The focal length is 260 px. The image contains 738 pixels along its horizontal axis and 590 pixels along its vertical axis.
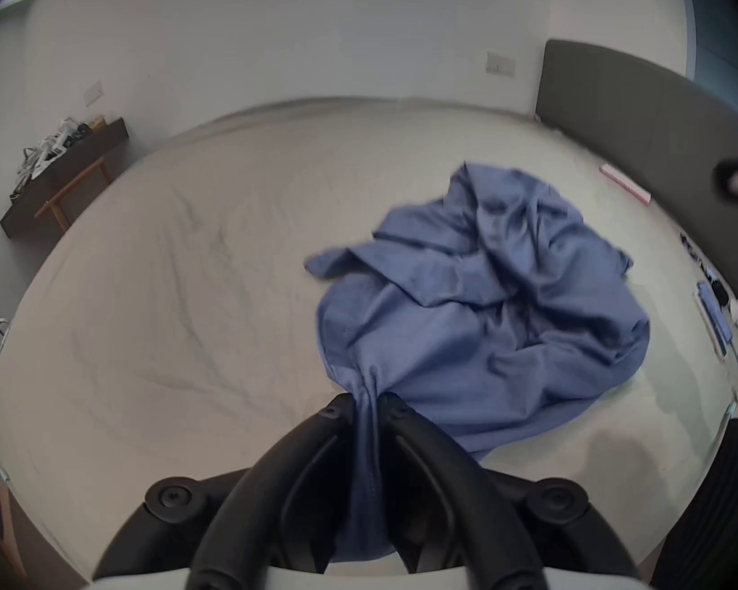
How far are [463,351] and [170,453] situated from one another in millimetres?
240

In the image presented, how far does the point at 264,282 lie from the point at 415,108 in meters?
0.933

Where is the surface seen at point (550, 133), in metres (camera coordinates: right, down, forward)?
(0.793, -0.688, 0.777)

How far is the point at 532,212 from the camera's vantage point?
214mm

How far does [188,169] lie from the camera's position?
0.499 meters

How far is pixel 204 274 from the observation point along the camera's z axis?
0.260 meters

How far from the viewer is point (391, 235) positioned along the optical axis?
257 millimetres

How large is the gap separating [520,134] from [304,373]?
3.197ft

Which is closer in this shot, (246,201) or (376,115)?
(246,201)

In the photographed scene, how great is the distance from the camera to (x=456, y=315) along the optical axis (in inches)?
6.67

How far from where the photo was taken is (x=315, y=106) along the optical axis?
2.755 feet

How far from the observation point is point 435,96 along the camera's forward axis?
3.183ft

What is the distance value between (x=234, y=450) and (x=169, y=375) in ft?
0.323

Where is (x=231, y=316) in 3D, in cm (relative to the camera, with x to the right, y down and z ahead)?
(-13.2, 2.2, 22.4)

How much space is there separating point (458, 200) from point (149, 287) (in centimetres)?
40.3

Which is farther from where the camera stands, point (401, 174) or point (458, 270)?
point (401, 174)

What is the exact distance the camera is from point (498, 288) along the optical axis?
0.196 meters

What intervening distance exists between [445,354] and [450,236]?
142 millimetres

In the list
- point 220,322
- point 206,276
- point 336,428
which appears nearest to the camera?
point 336,428

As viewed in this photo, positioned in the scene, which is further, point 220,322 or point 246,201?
point 246,201

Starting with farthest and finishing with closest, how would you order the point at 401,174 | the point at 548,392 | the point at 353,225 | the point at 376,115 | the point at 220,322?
the point at 376,115
the point at 401,174
the point at 353,225
the point at 220,322
the point at 548,392

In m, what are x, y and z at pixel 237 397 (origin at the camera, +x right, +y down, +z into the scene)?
(-0.104, 0.082, 0.176)

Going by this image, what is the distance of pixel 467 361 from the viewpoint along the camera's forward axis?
158 millimetres
